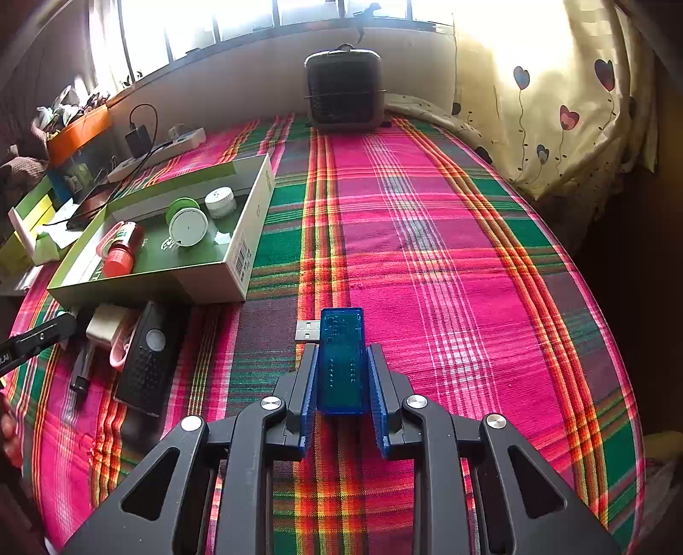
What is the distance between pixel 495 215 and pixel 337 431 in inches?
8.35

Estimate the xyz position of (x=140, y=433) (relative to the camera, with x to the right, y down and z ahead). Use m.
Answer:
(-0.117, 0.086, 0.102)

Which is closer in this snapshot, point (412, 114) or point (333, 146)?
point (333, 146)

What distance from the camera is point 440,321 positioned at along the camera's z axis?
0.459 ft

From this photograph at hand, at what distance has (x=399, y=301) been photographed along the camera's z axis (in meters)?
0.150

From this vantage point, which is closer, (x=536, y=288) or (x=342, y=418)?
(x=342, y=418)

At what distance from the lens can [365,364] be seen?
113 mm

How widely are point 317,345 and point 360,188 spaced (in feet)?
0.554

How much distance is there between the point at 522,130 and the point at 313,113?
0.365 metres

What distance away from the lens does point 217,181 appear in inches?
9.27

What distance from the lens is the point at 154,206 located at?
24.4cm

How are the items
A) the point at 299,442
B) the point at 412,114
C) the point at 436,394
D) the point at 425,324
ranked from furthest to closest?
the point at 412,114 → the point at 425,324 → the point at 436,394 → the point at 299,442

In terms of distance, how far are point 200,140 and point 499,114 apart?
0.595 metres

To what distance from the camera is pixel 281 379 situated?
3.60 inches

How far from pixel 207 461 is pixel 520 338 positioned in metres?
0.161

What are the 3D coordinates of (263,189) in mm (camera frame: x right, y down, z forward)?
(-65, -83, 207)

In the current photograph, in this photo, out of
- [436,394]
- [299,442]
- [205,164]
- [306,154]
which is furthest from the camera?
[205,164]

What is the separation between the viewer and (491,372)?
11.6 cm

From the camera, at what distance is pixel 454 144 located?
1.025 ft

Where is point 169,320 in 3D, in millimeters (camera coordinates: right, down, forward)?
(-106, 21, 138)

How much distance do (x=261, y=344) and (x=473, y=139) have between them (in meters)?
0.460

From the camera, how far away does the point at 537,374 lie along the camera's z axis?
110 millimetres

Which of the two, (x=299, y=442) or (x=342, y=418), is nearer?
(x=299, y=442)
